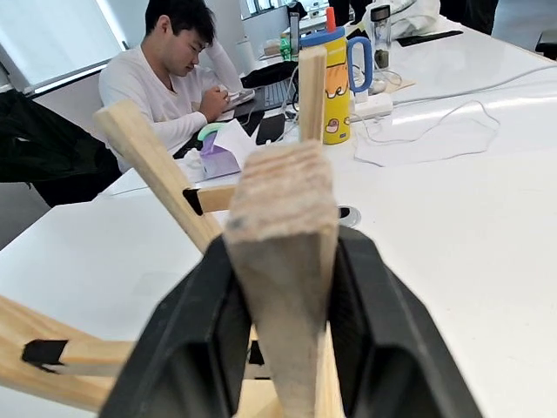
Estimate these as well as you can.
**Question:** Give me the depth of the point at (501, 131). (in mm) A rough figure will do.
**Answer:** 428 mm or so.

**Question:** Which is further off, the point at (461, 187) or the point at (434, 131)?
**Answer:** It would be the point at (434, 131).

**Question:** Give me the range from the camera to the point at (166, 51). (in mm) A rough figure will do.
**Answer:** 895 mm, roughly.

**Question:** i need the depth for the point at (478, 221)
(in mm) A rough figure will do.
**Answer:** 310 mm or so.

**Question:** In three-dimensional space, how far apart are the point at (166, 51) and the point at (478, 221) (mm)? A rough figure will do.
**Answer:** I get 1029 mm.

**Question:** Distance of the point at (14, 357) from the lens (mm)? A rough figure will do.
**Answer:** Roughly 140 mm.

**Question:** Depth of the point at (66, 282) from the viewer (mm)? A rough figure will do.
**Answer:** Roughly 441 mm.

